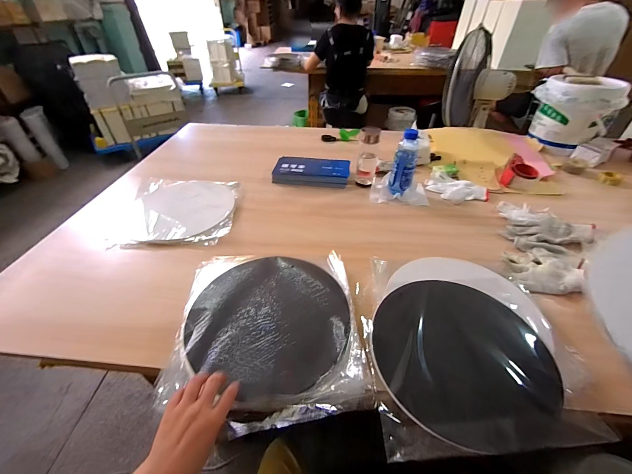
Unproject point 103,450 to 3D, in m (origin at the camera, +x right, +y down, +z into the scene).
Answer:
(-0.790, 0.791, 1.043)

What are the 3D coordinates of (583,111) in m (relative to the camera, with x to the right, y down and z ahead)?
(0.996, -0.466, 1.047)

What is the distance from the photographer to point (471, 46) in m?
1.209

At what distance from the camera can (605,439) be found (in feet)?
1.283

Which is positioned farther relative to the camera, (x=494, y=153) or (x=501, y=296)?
(x=494, y=153)

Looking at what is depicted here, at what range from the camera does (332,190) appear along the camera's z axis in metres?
0.967

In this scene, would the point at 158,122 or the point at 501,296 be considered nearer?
the point at 501,296

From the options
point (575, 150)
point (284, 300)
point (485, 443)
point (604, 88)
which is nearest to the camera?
point (485, 443)

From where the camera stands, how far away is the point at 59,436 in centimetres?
104.7

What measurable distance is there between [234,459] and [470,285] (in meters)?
1.001

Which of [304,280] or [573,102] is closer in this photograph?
[304,280]

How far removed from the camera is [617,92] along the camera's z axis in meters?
0.976

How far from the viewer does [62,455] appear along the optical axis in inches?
39.59

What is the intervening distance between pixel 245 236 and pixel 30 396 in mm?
1228

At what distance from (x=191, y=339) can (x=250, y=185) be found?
594 mm

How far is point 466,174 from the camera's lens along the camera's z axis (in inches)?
40.11

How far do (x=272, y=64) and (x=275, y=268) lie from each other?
2.335m

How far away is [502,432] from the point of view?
41.4cm

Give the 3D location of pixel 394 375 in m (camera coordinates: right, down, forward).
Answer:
(0.129, 0.226, 0.459)

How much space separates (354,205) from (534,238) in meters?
0.493

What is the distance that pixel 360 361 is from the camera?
46.5 cm

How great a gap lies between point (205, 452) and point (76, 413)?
119.2cm

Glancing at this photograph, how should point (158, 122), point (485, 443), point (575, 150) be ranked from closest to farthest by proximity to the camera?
point (485, 443) < point (575, 150) < point (158, 122)
